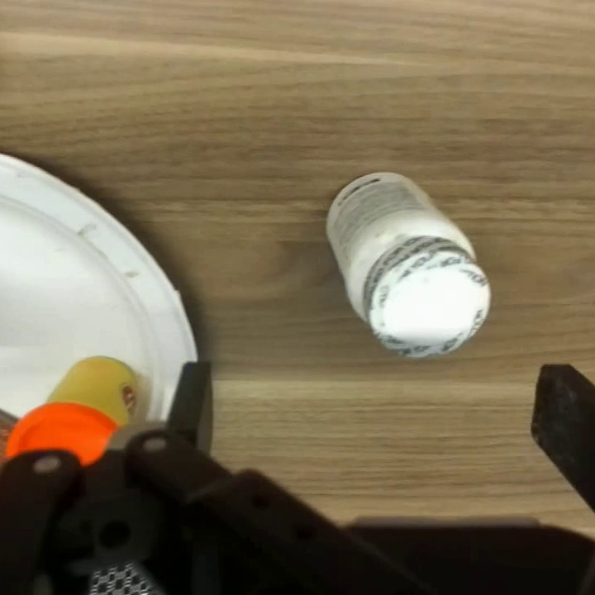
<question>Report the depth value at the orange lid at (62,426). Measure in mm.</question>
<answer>Around 254 millimetres</answer>
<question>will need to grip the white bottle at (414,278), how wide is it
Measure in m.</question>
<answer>Around 0.044 metres</answer>
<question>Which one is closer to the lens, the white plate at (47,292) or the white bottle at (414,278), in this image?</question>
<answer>The white bottle</answer>
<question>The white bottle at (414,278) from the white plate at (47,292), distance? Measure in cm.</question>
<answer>Around 17.2 centimetres</answer>
